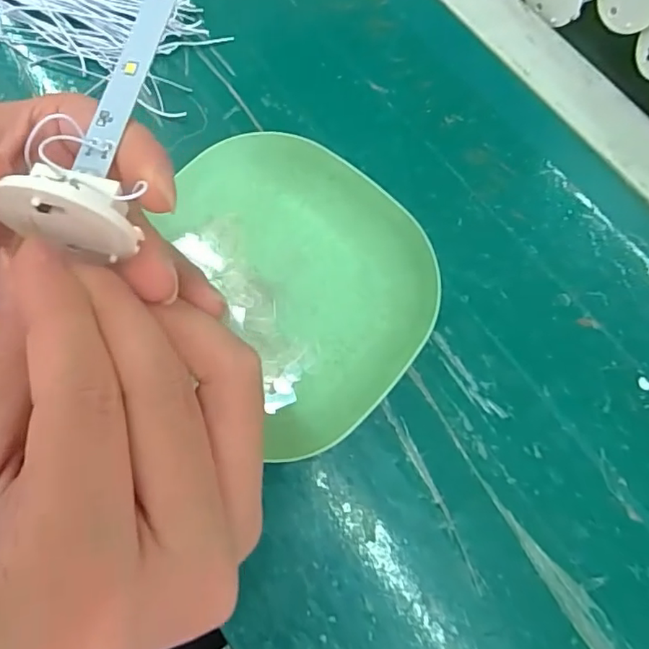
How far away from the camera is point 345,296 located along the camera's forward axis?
11.25 inches

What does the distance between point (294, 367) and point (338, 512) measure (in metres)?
0.069

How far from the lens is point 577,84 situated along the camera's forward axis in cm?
33.4

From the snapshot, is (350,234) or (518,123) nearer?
(350,234)

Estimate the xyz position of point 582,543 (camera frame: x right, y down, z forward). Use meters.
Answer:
(0.111, 0.095, 0.284)

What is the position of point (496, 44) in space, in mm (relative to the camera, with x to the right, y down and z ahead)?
(100, -169, 329)

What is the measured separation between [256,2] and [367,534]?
0.303 metres

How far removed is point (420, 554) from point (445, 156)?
202 millimetres

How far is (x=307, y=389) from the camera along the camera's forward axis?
27.5 centimetres

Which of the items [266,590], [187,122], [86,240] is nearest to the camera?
[86,240]

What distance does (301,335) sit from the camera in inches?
11.05

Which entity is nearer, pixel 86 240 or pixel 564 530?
pixel 86 240

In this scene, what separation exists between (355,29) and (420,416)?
22.6cm

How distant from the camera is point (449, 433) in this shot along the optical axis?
0.935ft

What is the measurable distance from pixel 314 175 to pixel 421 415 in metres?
0.131

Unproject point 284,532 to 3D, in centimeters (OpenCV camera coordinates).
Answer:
(-2.2, 9.4, 26.9)

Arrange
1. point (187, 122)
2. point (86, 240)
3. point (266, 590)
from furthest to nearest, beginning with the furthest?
point (187, 122), point (266, 590), point (86, 240)

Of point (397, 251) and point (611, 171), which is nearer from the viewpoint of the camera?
point (397, 251)

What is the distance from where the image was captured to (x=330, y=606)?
0.266 metres

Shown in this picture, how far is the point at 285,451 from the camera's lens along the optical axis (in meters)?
0.245

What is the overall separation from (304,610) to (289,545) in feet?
0.087

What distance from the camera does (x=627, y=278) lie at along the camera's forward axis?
1.015ft

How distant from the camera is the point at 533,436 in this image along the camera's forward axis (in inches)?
11.39
